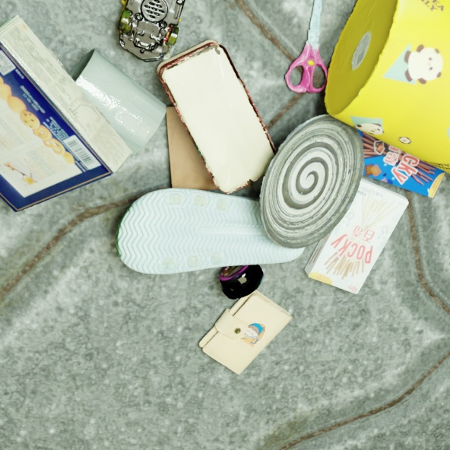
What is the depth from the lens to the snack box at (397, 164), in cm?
94.8
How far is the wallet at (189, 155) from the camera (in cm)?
87.9
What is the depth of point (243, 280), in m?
0.914
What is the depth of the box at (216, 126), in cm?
82.4
